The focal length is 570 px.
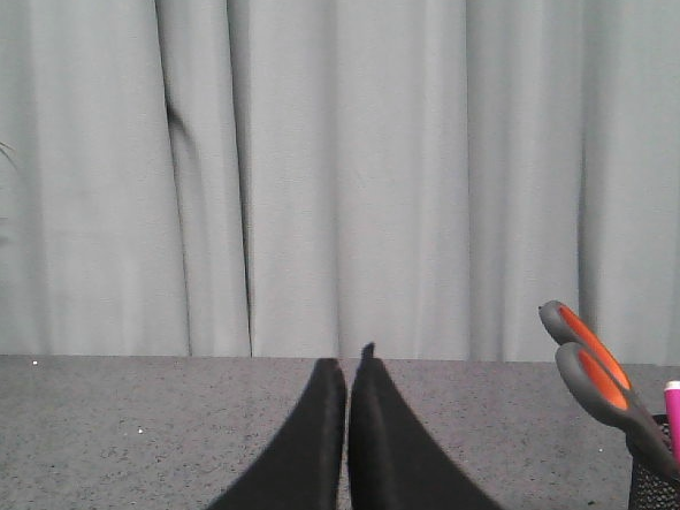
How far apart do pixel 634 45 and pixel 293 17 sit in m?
0.378

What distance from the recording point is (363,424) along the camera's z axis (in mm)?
88

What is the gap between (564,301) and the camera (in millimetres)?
682

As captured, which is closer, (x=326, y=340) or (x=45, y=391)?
(x=45, y=391)

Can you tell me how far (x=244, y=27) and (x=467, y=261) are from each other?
36.4 cm

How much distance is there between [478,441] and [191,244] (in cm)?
37.9

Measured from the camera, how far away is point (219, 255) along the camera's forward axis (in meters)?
0.653

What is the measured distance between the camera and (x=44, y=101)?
2.089 feet

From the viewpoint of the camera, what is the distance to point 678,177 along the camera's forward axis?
0.634 meters

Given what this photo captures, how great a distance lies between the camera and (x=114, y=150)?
0.631 metres

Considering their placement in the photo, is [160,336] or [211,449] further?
[160,336]

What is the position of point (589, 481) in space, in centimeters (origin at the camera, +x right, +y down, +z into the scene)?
(19.5, 17.6, 44.9)

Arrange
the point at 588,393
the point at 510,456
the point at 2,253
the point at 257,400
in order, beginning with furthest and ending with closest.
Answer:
the point at 2,253 → the point at 257,400 → the point at 510,456 → the point at 588,393

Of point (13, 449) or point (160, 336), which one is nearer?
point (13, 449)

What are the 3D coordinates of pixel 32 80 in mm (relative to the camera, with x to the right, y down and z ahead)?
(-339, -193, 632)

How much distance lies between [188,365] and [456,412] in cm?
30.3

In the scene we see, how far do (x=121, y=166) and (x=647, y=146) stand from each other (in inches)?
23.23

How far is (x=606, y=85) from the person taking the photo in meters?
0.645

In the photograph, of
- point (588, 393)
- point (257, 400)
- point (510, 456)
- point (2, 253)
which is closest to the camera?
point (588, 393)

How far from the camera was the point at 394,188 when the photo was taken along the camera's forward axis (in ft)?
2.214

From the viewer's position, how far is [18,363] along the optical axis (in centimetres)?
65.9

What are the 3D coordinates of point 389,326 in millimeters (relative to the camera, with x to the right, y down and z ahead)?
(61, 88, 701)

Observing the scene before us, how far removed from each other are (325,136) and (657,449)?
0.459 m
